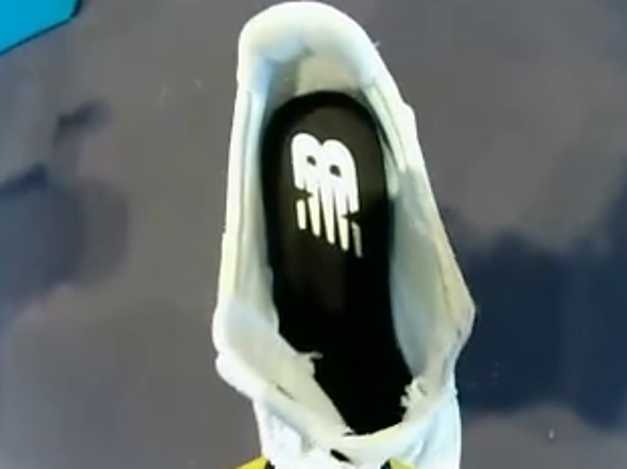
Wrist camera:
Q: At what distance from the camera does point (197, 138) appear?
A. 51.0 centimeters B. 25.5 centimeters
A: B
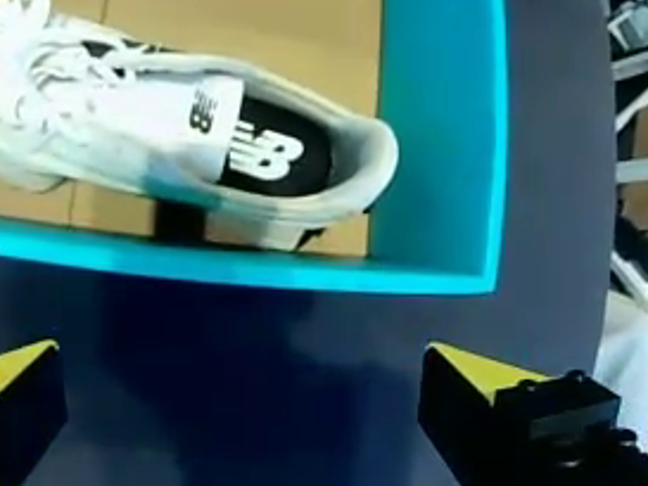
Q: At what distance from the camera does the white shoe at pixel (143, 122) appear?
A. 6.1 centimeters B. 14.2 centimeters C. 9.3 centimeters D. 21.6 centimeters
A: D
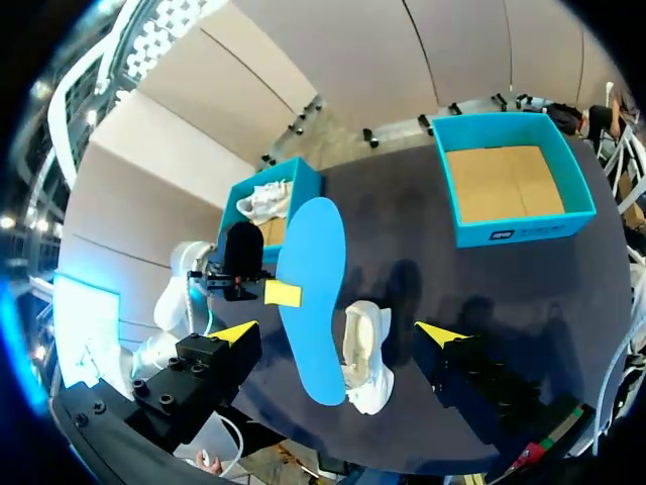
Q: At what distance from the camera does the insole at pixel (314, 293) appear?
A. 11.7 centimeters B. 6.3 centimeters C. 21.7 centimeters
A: C
